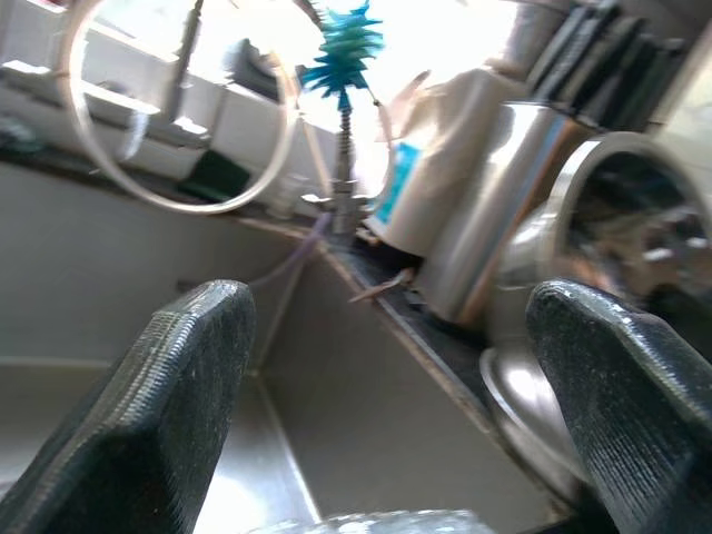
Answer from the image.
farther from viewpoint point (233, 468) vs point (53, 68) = point (233, 468)
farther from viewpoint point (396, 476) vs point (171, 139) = point (171, 139)
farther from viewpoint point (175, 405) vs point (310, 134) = point (310, 134)
